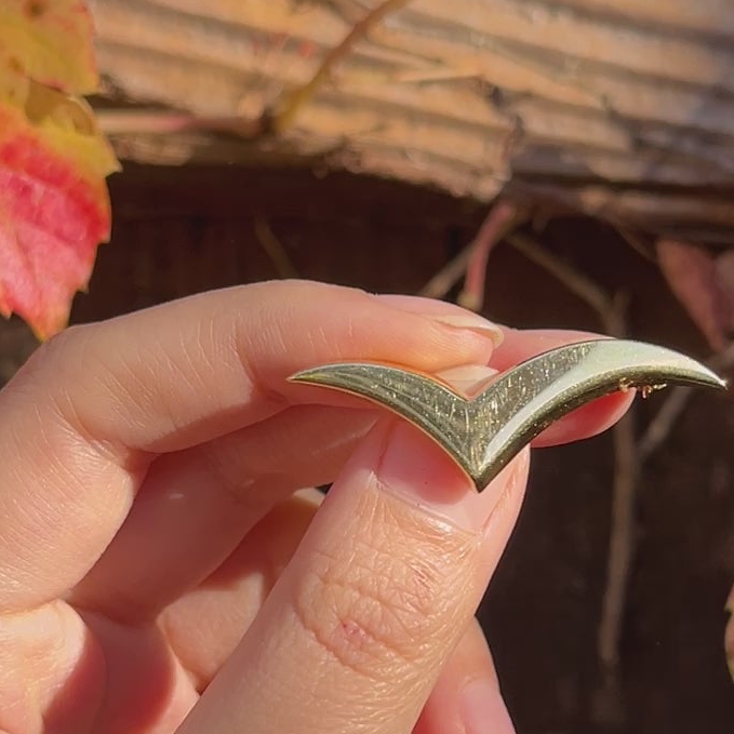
<question>Please estimate the real-world length of the v-shaped gold piece, taking its longest visible dimension.</question>
<answer>1.9 inches.</answer>
<question>What's the depth to the leaf stem seen at (348, 43)?</question>
<answer>10.7 inches.</answer>
<question>Let me know the depth of the v-shaped gold piece.</question>
<answer>8.5 inches.</answer>
